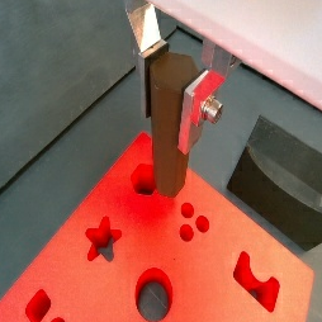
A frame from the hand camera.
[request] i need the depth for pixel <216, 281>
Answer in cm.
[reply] The depth is 19.1 cm.
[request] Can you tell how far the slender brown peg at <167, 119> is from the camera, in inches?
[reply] Roughly 5.2 in.
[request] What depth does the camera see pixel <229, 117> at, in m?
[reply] Somewhere near 0.363 m.
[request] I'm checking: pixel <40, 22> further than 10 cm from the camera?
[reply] yes
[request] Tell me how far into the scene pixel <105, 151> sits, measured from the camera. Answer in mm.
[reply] 313 mm from the camera.
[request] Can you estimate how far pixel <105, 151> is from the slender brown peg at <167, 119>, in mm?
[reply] Straight line: 204 mm.
